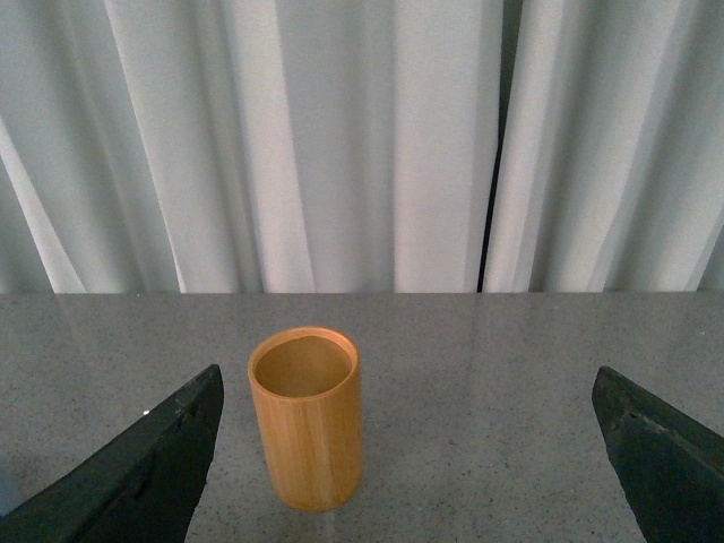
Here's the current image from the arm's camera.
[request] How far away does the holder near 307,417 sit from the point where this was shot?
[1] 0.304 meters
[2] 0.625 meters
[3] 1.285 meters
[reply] 1
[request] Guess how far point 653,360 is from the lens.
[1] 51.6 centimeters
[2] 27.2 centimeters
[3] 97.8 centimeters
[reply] 1
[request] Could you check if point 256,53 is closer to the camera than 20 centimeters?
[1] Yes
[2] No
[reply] 2
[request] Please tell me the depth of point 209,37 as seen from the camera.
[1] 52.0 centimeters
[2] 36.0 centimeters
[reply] 1
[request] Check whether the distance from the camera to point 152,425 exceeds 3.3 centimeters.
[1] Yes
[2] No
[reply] 1
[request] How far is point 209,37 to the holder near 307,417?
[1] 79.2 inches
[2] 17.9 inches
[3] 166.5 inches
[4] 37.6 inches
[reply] 2
